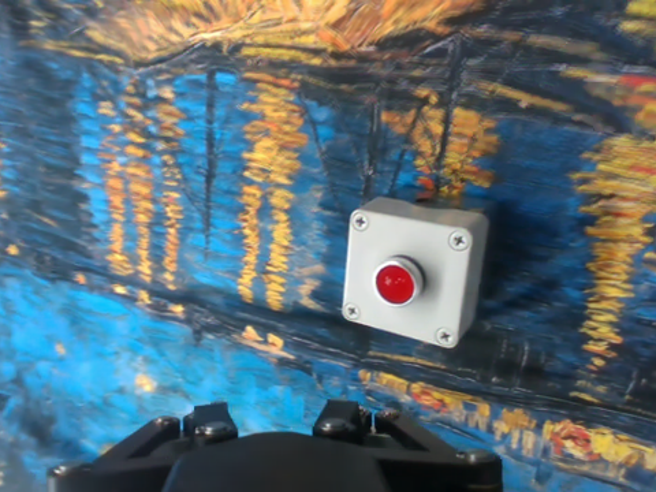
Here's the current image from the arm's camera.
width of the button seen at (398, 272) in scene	0.028 meters
